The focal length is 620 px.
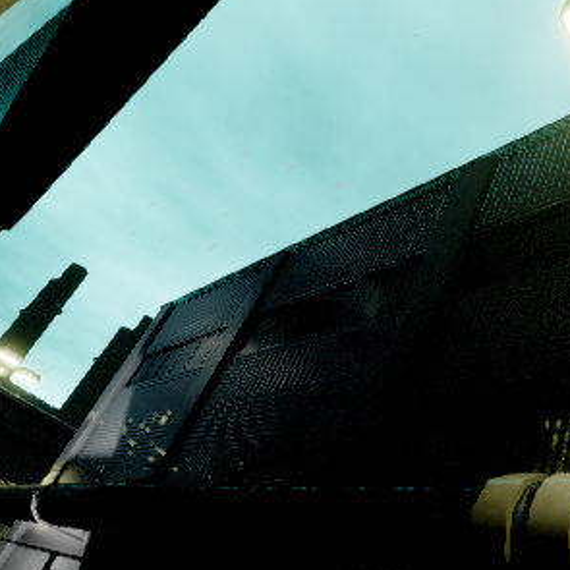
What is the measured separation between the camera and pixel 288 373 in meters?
14.2

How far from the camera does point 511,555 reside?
4909 millimetres

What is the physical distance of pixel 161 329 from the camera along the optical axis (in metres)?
25.4

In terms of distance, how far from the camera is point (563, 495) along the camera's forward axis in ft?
15.5

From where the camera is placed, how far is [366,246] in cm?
1578

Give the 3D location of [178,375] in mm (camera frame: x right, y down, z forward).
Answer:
(-3156, 2953, 20049)

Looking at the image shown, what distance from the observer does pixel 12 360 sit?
22.1m

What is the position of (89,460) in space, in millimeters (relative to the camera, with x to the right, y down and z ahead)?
(-6130, 5831, 21042)

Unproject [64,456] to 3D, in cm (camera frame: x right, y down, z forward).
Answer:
(-742, 612, 2271)

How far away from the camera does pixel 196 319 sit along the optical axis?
895 inches

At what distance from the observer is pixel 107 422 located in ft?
73.8

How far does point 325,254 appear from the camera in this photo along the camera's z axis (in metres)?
17.6
